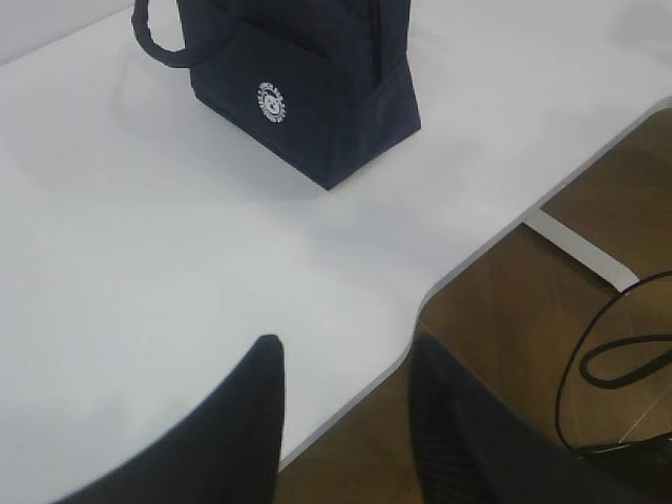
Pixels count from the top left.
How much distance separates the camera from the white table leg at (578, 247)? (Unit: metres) 1.169 m.
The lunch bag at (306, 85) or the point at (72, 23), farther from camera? The point at (72, 23).
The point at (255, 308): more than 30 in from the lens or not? No.
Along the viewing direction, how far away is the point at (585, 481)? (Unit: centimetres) 6.7 cm.
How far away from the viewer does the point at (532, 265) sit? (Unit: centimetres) 117.5 cm.
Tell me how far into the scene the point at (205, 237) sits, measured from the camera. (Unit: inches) 17.5 in.
